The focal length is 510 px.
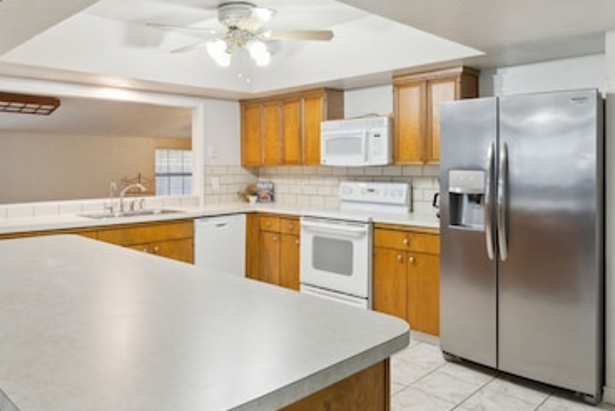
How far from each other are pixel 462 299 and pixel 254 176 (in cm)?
297

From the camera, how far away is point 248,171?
5656 mm

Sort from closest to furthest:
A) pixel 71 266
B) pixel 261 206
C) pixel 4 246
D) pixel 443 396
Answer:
pixel 71 266
pixel 4 246
pixel 443 396
pixel 261 206

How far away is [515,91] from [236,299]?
3133 millimetres

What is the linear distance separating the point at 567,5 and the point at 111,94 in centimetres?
360

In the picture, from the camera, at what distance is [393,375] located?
3.24 m

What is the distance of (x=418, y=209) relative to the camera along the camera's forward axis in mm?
4411

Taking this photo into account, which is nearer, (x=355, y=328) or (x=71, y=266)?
(x=355, y=328)

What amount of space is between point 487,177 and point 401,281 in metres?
1.12

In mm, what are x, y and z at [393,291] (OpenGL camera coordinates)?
(636, -637, -3941)

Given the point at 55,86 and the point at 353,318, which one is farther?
the point at 55,86

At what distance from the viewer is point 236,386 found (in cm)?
95

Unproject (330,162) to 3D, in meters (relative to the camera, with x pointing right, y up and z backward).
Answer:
(0.19, 0.39, -4.57)

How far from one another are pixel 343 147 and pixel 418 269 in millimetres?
1277

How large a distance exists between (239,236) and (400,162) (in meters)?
1.71

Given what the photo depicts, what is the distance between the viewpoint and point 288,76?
4.60m

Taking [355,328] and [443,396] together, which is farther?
[443,396]

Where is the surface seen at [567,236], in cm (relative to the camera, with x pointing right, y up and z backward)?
(141, -16, -290)

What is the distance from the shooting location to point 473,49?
3.37m

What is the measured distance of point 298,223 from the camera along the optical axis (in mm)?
4652

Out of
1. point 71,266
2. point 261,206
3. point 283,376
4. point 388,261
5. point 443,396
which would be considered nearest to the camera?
point 283,376

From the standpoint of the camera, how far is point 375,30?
13.0 ft

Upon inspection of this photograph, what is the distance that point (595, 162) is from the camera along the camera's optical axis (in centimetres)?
278
